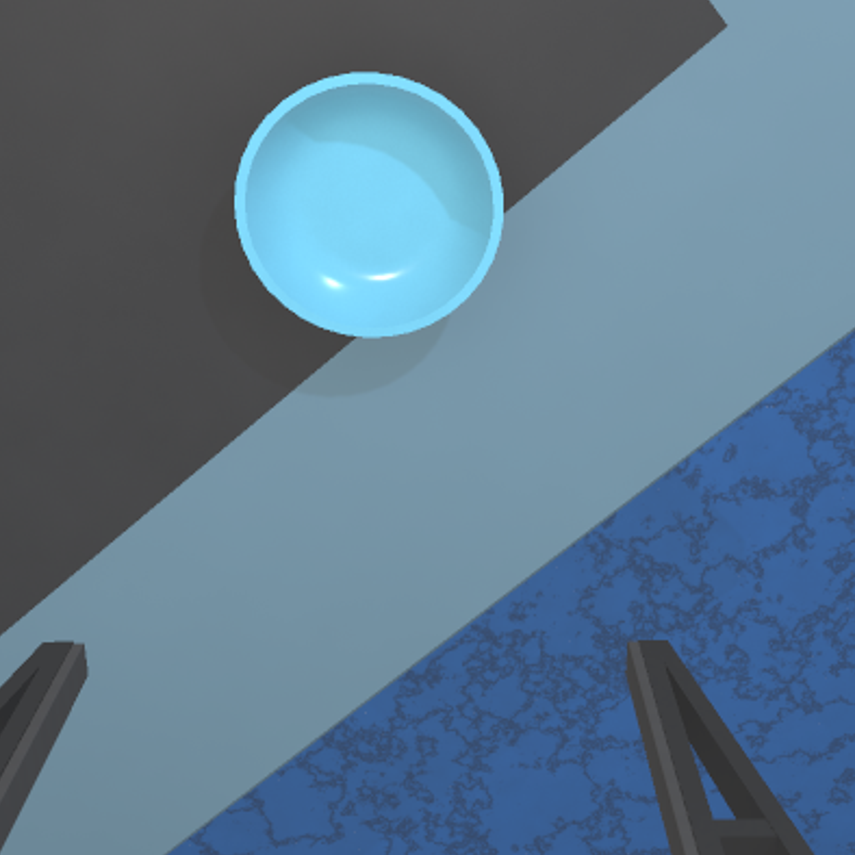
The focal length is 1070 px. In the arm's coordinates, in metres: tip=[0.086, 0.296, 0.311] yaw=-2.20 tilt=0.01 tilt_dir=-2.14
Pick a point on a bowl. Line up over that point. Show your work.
Bowl: pixel (369, 205)
Going straight down, the gripper lands at: (406, 235)
Offset right in the image ≈ -0.011 m
Offset up in the image ≈ 0.010 m
Image right, in the arm's axes = (cos(yaw), sin(yaw)) = (cos(-2.20), sin(-2.20)) = (-0.589, -0.808)
Image up, in the arm's axes = (-sin(yaw), cos(yaw)) = (0.808, -0.589)
Move = offset right × image right + offset up × image up = -0.011 × (-0.589, -0.808) + 0.010 × (0.808, -0.589) = (0.015, 0.003) m
Goal = tip + move = (0.086, 0.296) + (0.015, 0.003) = (0.101, 0.299) m
Length of the move = √(0.015² + 0.003²) = 0.015 m
Lined up to begin with (within 0.02 m)? 0.015 < 0.02, so yes
